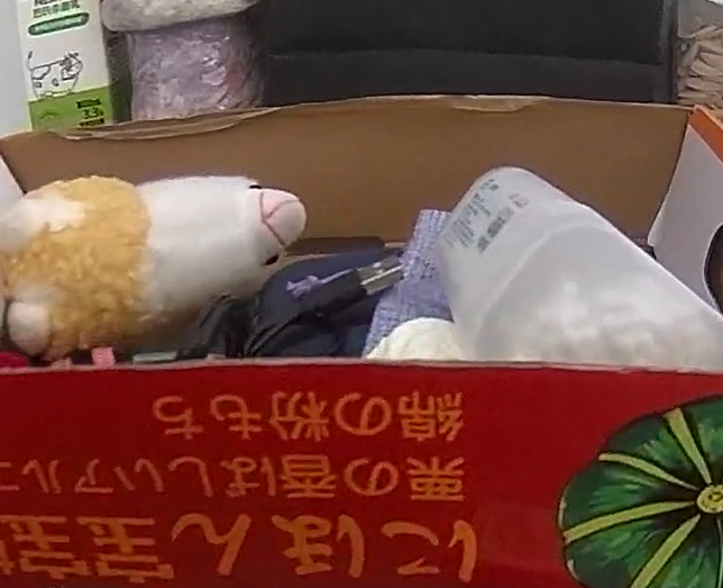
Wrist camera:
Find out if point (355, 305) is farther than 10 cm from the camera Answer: Yes
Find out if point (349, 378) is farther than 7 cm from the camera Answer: Yes
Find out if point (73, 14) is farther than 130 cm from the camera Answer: No
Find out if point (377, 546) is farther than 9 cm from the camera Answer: Yes
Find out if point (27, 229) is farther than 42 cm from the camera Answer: No
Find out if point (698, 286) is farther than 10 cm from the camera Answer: Yes
